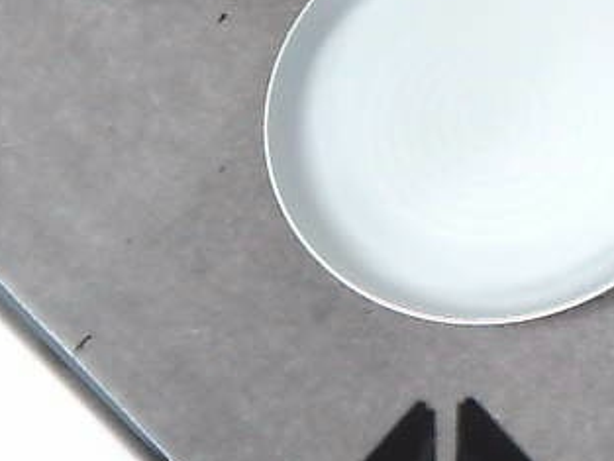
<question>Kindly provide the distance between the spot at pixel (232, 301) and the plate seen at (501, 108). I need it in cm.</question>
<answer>About 13.6 cm.</answer>
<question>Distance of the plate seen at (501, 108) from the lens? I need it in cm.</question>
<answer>About 35.6 cm.</answer>
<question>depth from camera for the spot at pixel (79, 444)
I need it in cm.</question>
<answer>About 37.6 cm.</answer>
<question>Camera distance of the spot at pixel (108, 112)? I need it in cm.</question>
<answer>About 42.5 cm.</answer>
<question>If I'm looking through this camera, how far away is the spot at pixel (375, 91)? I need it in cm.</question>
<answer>About 37.7 cm.</answer>
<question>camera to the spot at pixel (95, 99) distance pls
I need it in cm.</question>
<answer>About 43.0 cm.</answer>
